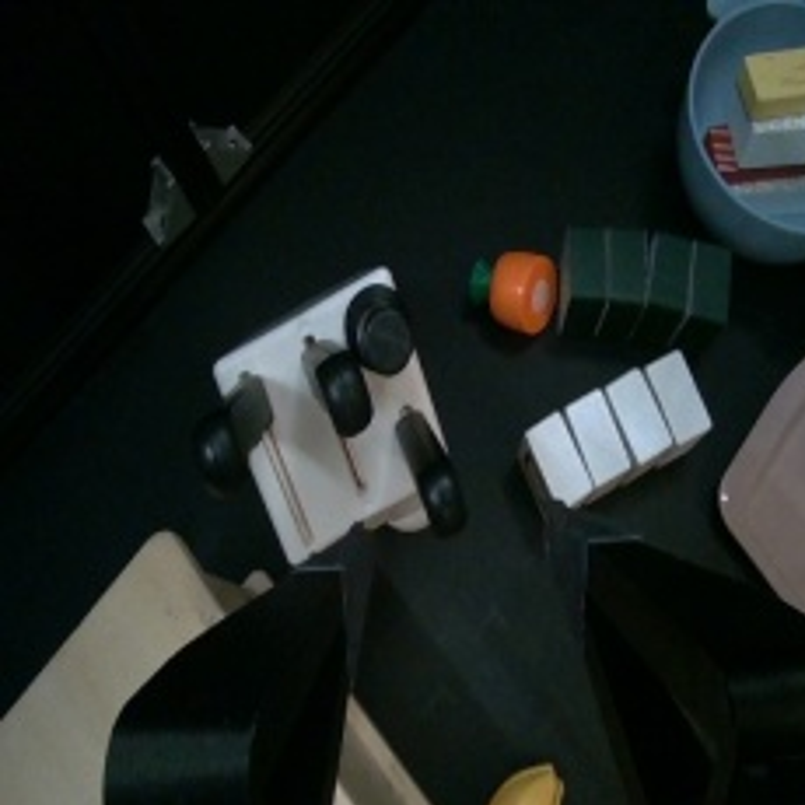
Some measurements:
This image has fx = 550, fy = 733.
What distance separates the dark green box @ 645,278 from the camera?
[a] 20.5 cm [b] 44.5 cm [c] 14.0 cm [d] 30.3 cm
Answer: d
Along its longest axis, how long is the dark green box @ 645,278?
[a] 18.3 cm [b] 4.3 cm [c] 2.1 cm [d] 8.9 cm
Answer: d
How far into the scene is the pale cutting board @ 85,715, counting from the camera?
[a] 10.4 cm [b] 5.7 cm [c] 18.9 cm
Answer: c
